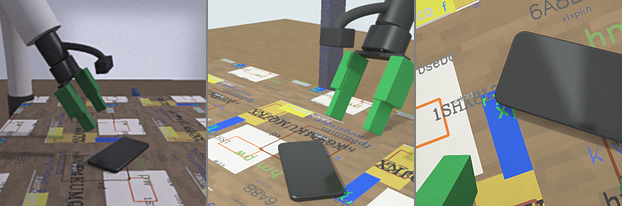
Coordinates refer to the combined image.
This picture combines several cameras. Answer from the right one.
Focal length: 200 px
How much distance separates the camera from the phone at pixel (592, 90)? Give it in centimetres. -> 15.1
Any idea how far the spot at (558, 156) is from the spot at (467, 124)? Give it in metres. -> 0.086
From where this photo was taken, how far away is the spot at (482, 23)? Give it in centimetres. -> 19.8
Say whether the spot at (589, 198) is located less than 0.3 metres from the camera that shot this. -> yes
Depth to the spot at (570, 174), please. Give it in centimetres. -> 15.6
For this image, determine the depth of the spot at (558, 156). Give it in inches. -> 6.3
